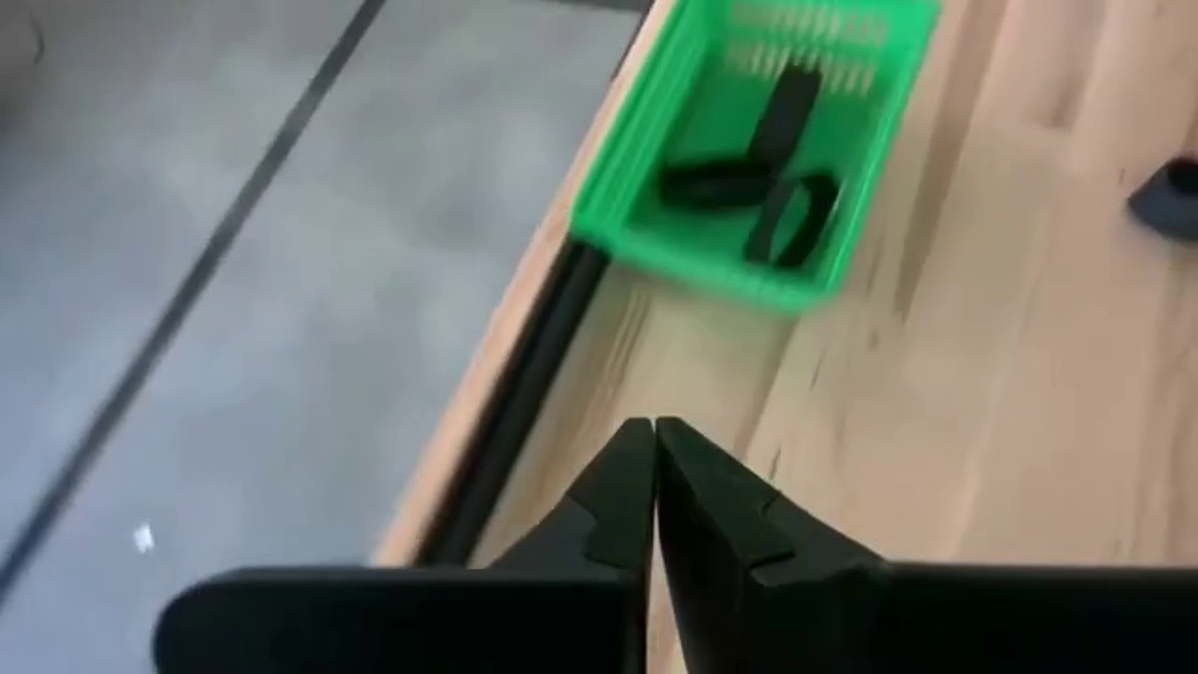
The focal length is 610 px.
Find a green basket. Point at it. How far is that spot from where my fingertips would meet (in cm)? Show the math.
Where the fingertips would meet: at (659, 448), depth ≈ 11.0 cm
Green basket: at (730, 40), depth ≈ 31.1 cm
Ahead = object depth - fingertip depth = 31.1 - 11.0 = 20.1 cm
Right of the fingertips ≈ 5.6 cm
Down from the fingertips ≈ -17.5 cm
Distance = sqrt(ahead^2 + right^2 + down^2) = sqrt(20.1^2 + 5.6^2 + (-17.5)^2) = 27.2 cm
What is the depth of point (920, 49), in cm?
24.7
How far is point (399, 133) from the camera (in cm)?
150.7
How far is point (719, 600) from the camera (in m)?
0.068
